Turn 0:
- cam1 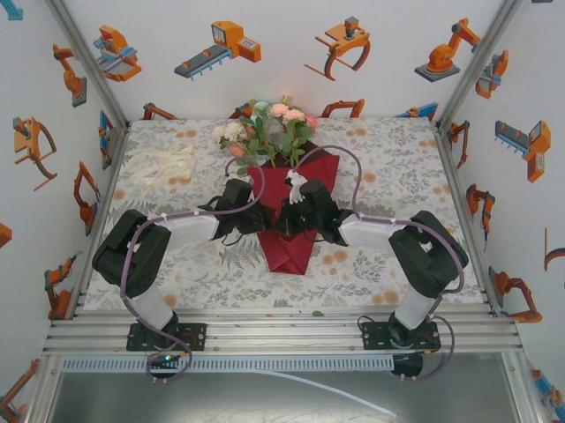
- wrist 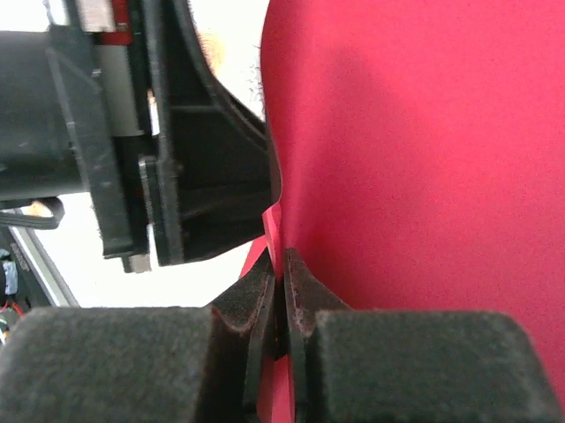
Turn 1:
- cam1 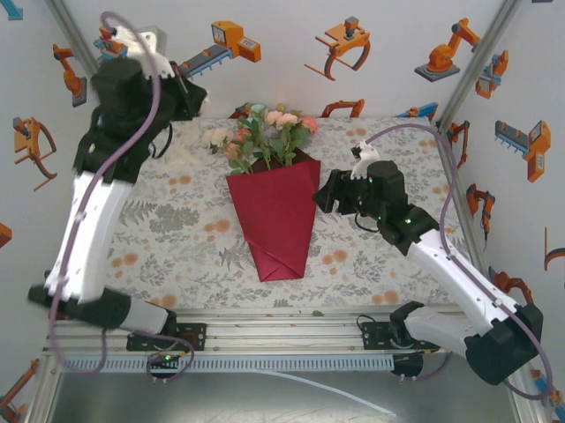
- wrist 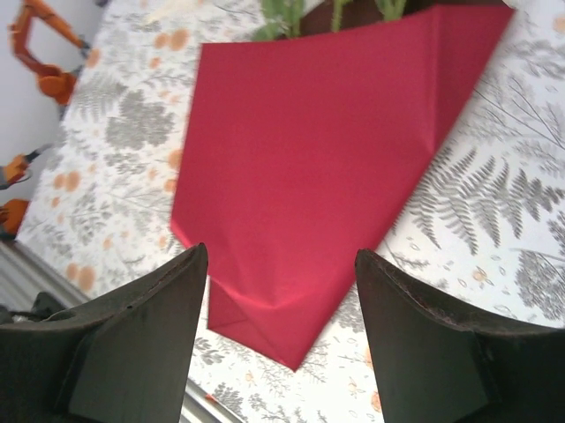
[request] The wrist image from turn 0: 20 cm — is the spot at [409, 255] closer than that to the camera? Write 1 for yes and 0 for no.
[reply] 1
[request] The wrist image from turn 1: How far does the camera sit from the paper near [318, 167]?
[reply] 34.2 cm
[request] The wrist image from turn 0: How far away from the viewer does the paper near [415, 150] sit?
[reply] 16.0 cm
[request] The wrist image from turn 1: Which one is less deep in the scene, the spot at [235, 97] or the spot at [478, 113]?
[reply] the spot at [478, 113]
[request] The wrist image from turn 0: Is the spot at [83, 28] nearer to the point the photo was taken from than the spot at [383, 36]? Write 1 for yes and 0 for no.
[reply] 1
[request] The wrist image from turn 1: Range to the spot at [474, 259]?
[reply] 31.0 cm
